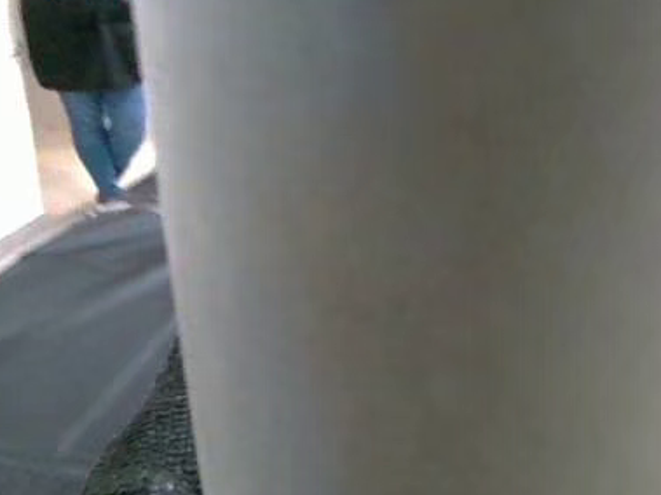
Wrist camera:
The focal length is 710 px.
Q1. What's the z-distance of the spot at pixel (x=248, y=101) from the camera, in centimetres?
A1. 4.6 centimetres.

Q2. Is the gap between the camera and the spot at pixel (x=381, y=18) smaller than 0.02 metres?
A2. No.

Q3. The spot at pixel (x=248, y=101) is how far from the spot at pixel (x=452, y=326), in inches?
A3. 0.8 inches.

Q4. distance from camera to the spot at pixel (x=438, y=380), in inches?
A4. 1.9 inches.

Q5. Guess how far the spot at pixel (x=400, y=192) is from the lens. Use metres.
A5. 0.045 metres.

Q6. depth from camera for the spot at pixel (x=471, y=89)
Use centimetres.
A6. 4.2 centimetres.

